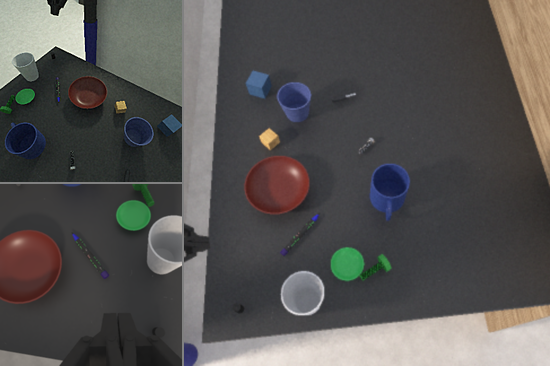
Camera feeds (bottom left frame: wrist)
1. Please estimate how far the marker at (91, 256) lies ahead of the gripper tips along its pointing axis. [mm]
about 266 millimetres
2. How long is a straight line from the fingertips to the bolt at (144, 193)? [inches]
about 14.3 inches
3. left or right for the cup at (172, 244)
right
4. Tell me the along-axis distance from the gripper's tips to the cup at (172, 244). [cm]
about 25.5 centimetres
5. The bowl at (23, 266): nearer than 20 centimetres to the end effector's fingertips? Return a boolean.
false
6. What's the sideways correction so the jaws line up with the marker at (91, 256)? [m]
0.036 metres left
